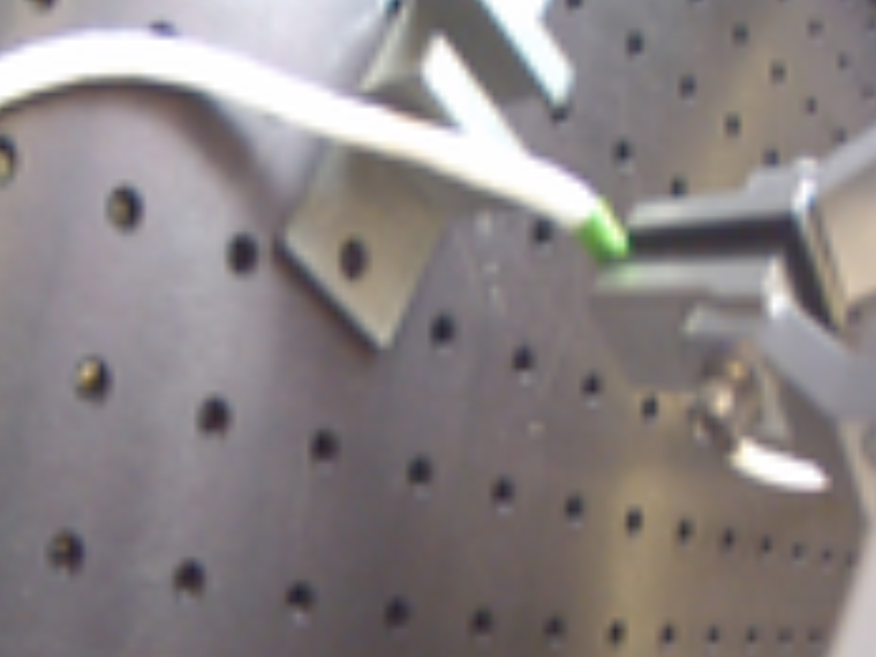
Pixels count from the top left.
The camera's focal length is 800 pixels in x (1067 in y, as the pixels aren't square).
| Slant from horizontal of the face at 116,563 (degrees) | 0 |
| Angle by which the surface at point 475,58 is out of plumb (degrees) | 5 |
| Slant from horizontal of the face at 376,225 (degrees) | 1 |
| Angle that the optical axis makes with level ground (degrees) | 55 |
